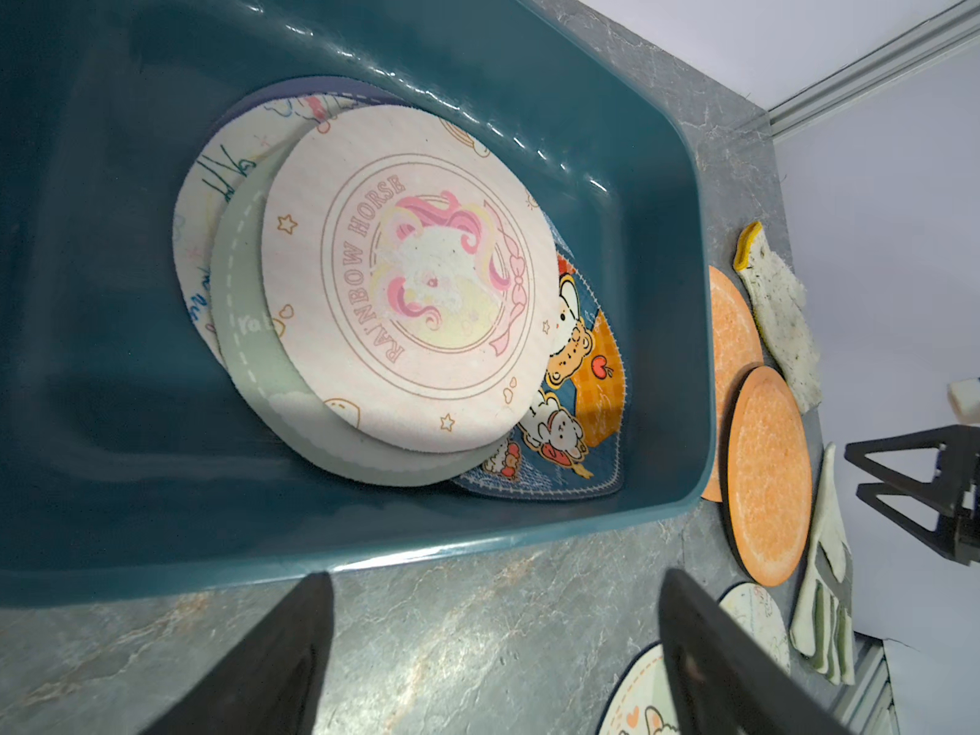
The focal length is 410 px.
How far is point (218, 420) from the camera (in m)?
0.180
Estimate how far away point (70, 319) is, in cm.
15.8
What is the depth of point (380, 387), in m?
0.200
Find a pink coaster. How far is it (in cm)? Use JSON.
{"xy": [410, 246], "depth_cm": 21.6}
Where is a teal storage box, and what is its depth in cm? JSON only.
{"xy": [91, 473], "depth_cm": 15.4}
